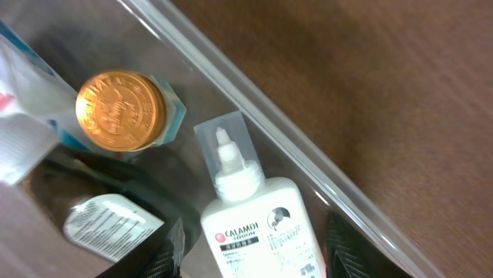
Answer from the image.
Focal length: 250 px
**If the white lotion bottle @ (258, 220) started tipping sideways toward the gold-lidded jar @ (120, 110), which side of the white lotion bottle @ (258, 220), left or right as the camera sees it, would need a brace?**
left

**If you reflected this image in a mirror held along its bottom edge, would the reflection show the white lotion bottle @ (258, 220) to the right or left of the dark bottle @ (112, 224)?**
right

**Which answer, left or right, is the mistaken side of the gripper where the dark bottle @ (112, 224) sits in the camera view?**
right

